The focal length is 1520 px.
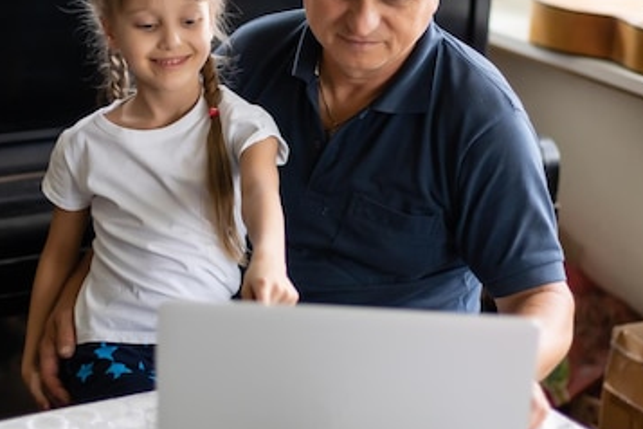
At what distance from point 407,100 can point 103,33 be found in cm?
45

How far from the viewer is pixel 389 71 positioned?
214 centimetres

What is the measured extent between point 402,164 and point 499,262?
196 mm

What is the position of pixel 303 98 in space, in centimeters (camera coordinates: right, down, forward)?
(-3, -17, 220)

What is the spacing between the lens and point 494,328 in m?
1.39

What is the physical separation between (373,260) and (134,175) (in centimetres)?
36

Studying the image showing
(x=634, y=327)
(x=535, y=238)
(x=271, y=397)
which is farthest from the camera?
(x=634, y=327)

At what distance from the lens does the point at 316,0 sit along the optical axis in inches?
81.3

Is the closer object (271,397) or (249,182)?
(271,397)

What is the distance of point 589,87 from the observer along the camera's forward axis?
11.1ft

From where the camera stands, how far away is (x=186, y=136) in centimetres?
214

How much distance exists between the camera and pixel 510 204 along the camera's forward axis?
2.04 metres

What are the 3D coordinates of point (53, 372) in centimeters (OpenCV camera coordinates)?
(-39, 23, 220)

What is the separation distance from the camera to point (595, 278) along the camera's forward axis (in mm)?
3449

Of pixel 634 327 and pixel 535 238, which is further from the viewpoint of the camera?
pixel 634 327

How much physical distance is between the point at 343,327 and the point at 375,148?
0.74 meters

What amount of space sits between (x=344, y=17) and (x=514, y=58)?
1604 millimetres

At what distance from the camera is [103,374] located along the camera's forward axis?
2127 mm

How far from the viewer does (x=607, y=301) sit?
3346 millimetres

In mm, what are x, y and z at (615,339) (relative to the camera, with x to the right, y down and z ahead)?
(568, 242, 2970)

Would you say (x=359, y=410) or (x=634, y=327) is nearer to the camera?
(x=359, y=410)

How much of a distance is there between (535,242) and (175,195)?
51 cm

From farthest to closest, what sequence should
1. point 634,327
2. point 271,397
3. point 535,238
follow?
point 634,327, point 535,238, point 271,397
